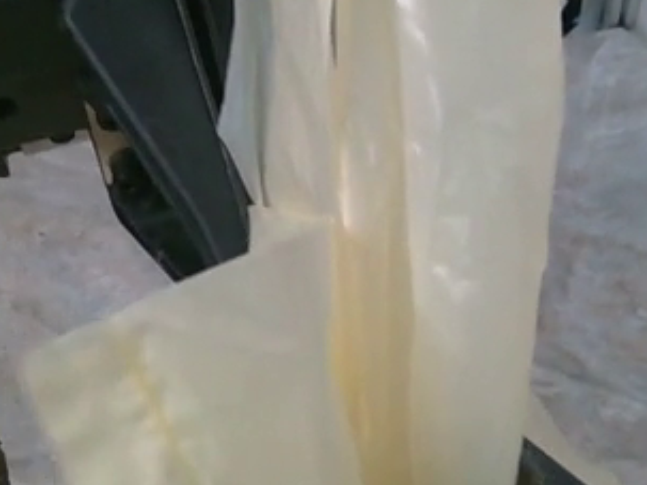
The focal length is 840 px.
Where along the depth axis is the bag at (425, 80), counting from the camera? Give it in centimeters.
8.6cm
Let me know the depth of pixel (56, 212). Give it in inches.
25.7in
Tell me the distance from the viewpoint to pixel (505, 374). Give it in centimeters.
8.6cm
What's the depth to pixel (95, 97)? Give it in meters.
0.141m
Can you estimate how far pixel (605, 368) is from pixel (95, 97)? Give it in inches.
17.8in
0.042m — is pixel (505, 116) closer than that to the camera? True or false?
false
